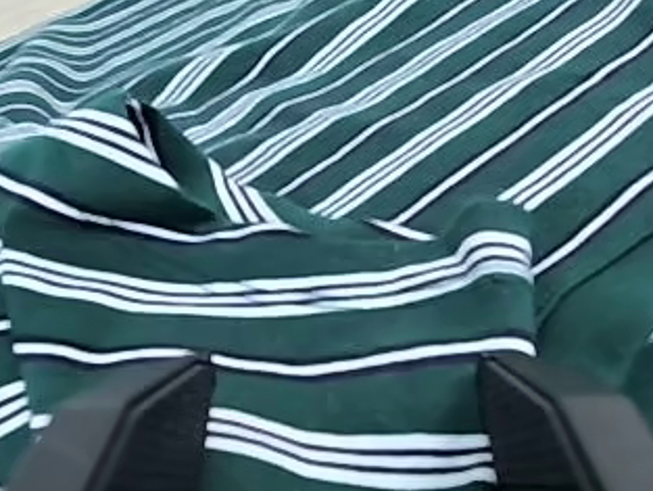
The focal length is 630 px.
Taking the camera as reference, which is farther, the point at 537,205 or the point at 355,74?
the point at 355,74

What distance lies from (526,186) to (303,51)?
4.88 inches

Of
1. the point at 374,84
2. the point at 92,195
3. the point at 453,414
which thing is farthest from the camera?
the point at 374,84

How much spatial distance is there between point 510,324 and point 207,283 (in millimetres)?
61

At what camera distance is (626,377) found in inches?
4.07

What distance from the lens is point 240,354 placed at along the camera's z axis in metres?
0.115

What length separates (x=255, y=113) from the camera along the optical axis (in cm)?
19.9

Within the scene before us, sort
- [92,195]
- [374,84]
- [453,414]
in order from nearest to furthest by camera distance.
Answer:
[453,414] < [92,195] < [374,84]

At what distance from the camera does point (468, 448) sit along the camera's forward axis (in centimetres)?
9.3

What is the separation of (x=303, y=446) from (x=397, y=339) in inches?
1.07

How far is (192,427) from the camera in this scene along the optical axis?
8.8 centimetres

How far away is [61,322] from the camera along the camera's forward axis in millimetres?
123

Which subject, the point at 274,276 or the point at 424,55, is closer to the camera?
the point at 274,276

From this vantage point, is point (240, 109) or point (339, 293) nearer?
point (339, 293)

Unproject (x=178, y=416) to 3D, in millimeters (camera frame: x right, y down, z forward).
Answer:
(-20, 23, 82)

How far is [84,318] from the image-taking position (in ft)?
0.408

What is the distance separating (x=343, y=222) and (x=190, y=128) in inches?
3.53

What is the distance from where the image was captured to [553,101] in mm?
174

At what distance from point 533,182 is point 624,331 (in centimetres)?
4.8

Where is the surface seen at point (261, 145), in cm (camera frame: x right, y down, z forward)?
(-1.9, -2.8, 18.5)

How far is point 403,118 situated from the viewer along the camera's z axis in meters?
0.184

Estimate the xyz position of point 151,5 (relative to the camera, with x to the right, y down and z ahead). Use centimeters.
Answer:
(-8.8, -11.8, 33.4)

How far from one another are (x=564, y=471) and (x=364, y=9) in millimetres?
223
